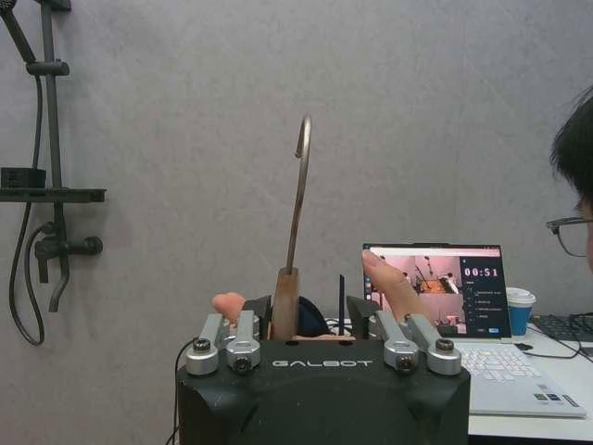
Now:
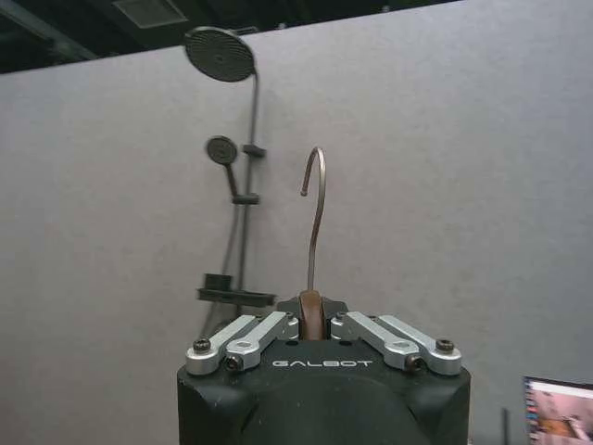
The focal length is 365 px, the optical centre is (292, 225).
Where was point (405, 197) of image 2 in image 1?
[249, 64]
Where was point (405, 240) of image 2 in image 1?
[251, 115]
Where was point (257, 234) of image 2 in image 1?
[73, 116]
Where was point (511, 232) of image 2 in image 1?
[360, 101]
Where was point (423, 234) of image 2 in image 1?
[270, 106]
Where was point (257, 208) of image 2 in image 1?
[68, 80]
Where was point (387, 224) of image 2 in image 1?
[231, 97]
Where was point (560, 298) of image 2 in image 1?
[402, 168]
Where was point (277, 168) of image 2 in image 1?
[90, 26]
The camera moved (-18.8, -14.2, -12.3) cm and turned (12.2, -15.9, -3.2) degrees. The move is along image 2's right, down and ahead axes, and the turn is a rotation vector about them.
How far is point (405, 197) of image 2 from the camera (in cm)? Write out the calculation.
In image 1: (249, 64)
Lens distortion: small
Corrected for the turn = (249, 64) rotated by (-12.2, 15.9, 3.2) degrees = (357, 150)
Shift in x = 357 - 405 = -48 px
Pixels from centre = 357 - 292 = 65 px
Depth = (focal length × move right - pixels from centre × move ahead) / shift = (365 × (-18.8) - 65 × (-12.3)) / (-48) = (-6862 - (-799.5)) / (-48) = -6062.5 / (-48) = 126.3 cm
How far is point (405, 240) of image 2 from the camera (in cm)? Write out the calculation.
In image 1: (251, 115)
Lens distortion: small
Corrected for the turn = (251, 115) rotated by (-12.2, 15.9, 3.2) degrees = (357, 196)
Shift in x = 357 - 405 = -48 px
Pixels from centre = 357 - 292 = 65 px
Depth = (focal length × move right - pixels from centre × move ahead) / shift = (365 × (-18.8) - 65 × (-12.3)) / (-48) = (-6862 - (-799.5)) / (-48) = -6062.5 / (-48) = 126.3 cm
